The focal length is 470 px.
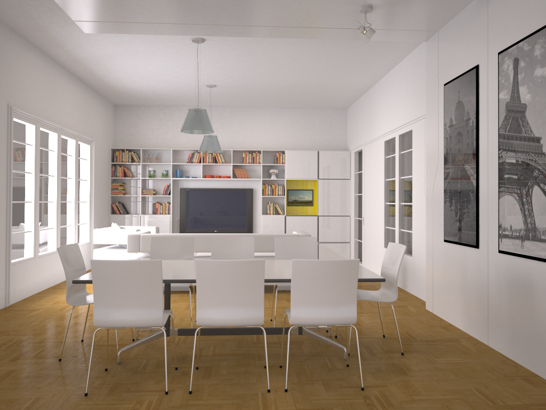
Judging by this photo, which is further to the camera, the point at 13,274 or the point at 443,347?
the point at 13,274

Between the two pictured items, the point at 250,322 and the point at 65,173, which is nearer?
the point at 250,322

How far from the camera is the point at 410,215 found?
700 cm

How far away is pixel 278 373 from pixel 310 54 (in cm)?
486

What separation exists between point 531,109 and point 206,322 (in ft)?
9.73

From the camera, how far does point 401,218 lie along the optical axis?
291 inches

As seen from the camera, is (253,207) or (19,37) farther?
(253,207)

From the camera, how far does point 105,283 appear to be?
321 cm

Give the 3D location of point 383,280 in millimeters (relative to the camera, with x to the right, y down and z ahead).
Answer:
(867, 668, 3721)

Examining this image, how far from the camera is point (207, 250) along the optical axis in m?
6.73

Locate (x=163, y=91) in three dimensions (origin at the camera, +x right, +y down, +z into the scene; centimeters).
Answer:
(-217, -206, 943)

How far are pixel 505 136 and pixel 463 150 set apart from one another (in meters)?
0.78

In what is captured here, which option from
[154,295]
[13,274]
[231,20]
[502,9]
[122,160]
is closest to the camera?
[154,295]

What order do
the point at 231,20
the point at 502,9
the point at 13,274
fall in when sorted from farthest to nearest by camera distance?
the point at 13,274 > the point at 231,20 > the point at 502,9

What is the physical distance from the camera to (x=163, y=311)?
3.61m

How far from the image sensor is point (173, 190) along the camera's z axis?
10.6m

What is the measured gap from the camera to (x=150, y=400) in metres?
3.14

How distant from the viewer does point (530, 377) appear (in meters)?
3.58

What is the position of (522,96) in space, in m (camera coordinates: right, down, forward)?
(2.02, -0.80, 3.82)

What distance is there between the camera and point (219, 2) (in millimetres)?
4761

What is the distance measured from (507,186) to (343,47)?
3.47 meters

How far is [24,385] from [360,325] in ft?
10.4

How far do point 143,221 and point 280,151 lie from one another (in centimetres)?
345
